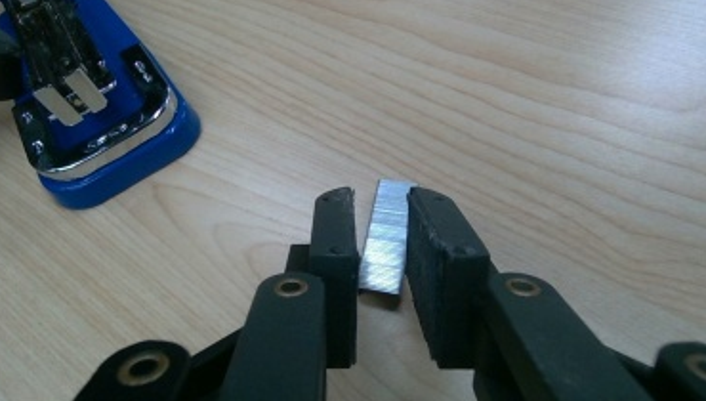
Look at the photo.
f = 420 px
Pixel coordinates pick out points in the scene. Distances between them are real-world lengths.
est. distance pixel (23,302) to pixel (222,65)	114 mm.
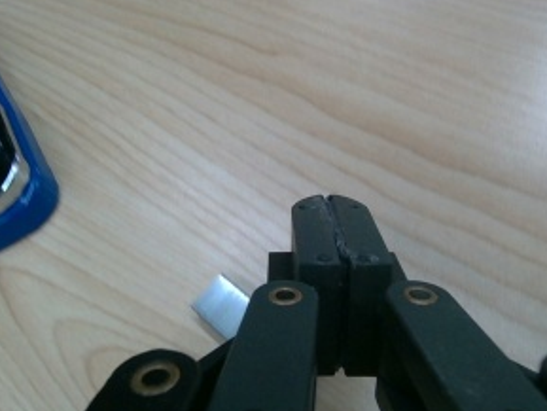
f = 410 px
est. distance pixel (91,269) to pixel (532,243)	137 mm.
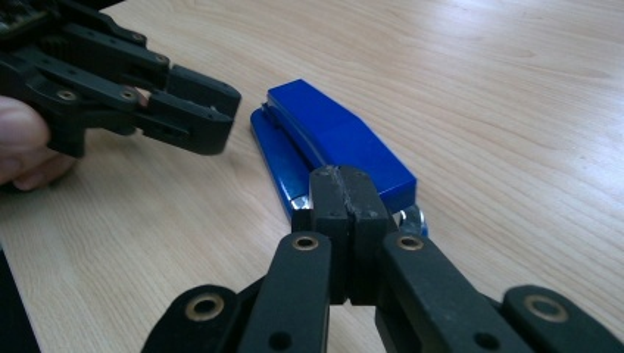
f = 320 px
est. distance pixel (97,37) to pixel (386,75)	186 mm.
